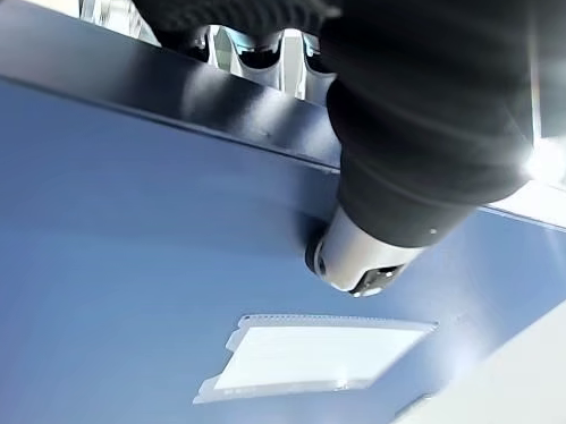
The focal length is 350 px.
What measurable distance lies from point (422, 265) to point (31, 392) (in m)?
0.147

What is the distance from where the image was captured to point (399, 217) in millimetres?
73

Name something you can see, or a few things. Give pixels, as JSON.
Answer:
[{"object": "blue folder", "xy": [127, 268]}]

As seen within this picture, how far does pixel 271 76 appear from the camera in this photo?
12.4cm

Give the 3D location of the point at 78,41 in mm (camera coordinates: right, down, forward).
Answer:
(-44, -37, 79)

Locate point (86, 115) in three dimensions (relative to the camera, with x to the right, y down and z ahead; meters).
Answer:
(-0.039, -0.019, 0.072)

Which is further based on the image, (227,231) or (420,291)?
(420,291)

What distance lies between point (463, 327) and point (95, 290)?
0.164m

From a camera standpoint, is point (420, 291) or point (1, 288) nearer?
point (1, 288)

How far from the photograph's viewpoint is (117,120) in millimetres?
74

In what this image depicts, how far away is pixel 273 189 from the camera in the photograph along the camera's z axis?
0.305ft

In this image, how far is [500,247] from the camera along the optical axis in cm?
13.7

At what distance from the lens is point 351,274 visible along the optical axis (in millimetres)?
94

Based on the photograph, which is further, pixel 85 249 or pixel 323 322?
pixel 323 322

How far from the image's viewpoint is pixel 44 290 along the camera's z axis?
0.101m

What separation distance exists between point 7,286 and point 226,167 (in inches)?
2.73

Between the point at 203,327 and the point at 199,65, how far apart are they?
0.083 meters

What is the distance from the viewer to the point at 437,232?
0.247ft
